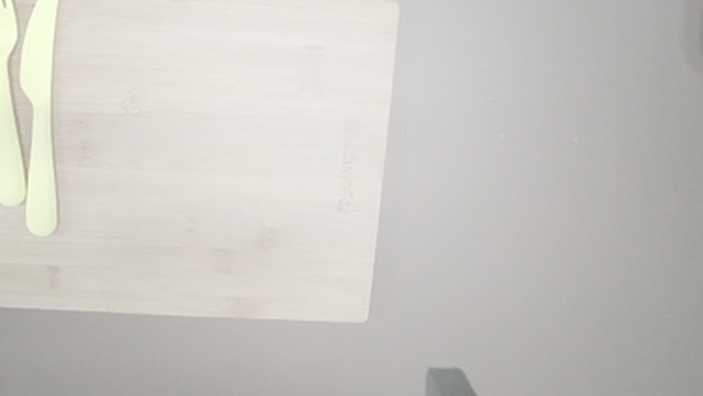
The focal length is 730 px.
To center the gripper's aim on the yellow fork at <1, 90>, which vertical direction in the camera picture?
up
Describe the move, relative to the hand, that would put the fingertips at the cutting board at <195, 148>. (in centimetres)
left 3.4; up 0.4; forward 34.5
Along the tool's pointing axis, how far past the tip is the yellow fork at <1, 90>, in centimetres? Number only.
32.9
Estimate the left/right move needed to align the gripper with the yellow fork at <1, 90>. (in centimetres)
left 16.4
